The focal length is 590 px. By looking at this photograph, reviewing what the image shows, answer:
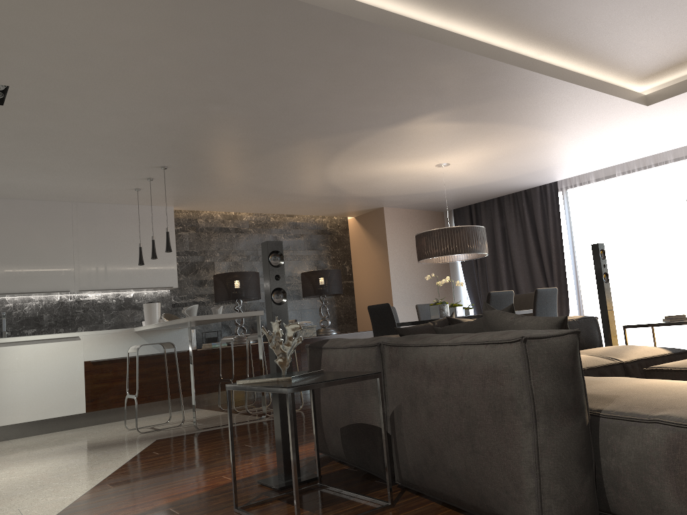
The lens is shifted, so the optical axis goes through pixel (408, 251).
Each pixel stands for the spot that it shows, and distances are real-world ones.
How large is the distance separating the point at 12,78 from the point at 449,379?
3341 millimetres

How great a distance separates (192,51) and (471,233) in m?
3.58

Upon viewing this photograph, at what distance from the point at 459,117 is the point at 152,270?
14.2ft

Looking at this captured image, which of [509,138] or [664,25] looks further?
[509,138]

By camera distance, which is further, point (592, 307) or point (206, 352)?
point (592, 307)

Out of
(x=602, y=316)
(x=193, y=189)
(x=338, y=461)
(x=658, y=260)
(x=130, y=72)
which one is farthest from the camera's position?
(x=658, y=260)

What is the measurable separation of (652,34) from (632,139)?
227 cm

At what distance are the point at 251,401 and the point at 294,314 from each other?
1.82 metres

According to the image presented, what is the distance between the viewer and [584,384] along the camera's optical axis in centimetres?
205

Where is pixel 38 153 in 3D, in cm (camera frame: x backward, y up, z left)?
(-504, 84, 316)

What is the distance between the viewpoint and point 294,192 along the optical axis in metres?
7.36

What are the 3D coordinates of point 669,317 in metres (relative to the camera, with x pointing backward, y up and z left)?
(-4.53, -0.51, -2.01)

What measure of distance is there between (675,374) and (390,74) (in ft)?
8.71

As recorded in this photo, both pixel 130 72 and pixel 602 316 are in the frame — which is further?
pixel 602 316

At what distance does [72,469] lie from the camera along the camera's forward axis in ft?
13.1

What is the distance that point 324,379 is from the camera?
242 centimetres

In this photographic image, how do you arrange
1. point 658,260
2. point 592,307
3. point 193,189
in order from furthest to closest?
point 592,307, point 658,260, point 193,189

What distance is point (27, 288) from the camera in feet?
20.9

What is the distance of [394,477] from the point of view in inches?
111

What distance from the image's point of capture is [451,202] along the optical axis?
9.07 meters

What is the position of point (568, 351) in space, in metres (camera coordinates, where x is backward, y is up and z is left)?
(-2.00, -0.34, -0.54)

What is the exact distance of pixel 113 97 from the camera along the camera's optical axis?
4083mm

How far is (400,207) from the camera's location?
29.6 ft
